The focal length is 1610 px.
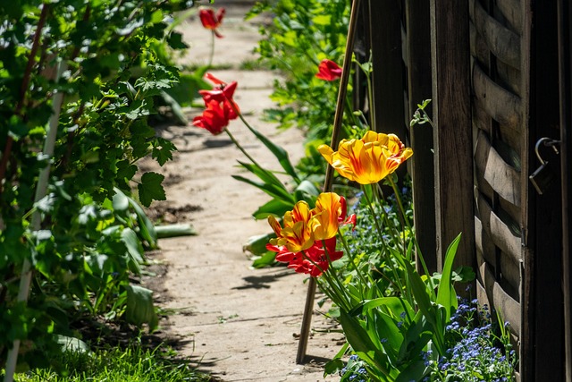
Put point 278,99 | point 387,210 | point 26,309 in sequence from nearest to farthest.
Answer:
point 26,309, point 387,210, point 278,99

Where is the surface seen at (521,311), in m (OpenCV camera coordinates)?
(0.63, 0.32, 4.30)

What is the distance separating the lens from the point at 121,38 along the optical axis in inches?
149

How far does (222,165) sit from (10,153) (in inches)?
318

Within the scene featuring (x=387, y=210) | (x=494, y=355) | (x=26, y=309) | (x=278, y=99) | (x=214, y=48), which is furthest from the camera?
(x=214, y=48)

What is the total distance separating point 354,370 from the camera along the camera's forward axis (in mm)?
5079

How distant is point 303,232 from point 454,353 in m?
0.63

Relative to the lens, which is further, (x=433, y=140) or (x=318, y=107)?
(x=318, y=107)

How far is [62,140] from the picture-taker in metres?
4.51

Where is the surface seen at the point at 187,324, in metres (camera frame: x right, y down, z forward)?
(-0.44, 0.59, 7.16)

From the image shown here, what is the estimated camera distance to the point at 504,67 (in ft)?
15.3

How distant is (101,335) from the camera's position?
22.5 ft

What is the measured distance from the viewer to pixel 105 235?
3.55m

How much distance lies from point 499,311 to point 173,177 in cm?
653

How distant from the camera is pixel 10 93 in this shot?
134 inches

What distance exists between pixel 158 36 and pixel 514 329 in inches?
54.4

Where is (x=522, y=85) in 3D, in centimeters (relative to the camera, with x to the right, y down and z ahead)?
(60, -27, 412)

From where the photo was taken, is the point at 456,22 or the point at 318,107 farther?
the point at 318,107

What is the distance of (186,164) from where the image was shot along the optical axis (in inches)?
462

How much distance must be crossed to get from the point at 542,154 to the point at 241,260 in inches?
189

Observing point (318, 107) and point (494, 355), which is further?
point (318, 107)

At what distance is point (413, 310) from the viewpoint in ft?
16.6

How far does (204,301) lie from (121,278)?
2.19 ft
